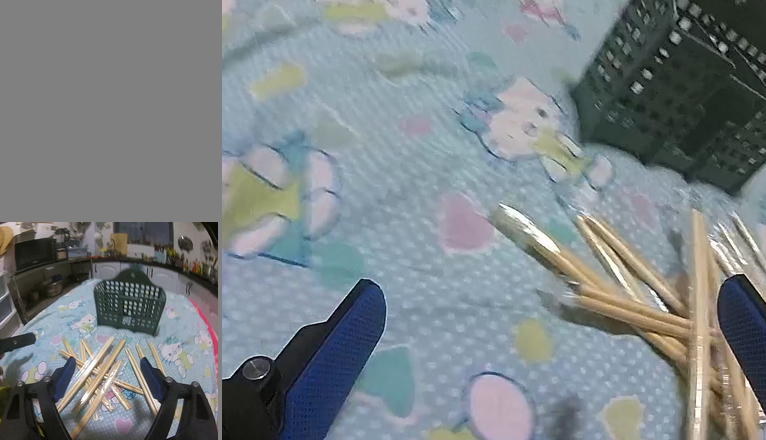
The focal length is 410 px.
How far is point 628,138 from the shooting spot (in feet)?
0.94

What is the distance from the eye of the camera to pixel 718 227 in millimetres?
292

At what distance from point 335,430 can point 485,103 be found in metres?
0.21

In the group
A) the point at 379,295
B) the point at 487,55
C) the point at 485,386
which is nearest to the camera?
the point at 379,295

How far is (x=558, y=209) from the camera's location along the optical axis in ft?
0.76

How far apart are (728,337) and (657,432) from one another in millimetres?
104

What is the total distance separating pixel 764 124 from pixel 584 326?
22.3cm

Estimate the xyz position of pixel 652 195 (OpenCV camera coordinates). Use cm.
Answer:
(11.3, -1.6, 27.6)

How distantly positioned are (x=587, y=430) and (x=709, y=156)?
0.24 metres

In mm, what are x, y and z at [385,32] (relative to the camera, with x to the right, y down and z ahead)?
(-81, -131, 262)

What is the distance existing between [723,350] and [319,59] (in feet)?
0.98

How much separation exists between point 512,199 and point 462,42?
147mm

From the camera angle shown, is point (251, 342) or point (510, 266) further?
point (510, 266)

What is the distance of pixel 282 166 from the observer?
17.3cm

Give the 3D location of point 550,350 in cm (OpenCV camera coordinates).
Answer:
(2.4, 6.0, 17.8)

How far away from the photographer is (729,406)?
186 mm

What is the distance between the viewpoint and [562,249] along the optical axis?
0.672 ft

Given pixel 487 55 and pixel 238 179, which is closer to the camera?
pixel 238 179

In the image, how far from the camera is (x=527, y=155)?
247 millimetres

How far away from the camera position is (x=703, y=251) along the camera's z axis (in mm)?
232

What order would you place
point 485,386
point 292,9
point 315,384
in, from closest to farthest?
point 315,384, point 485,386, point 292,9

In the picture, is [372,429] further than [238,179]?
No

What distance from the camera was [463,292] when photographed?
0.586 ft
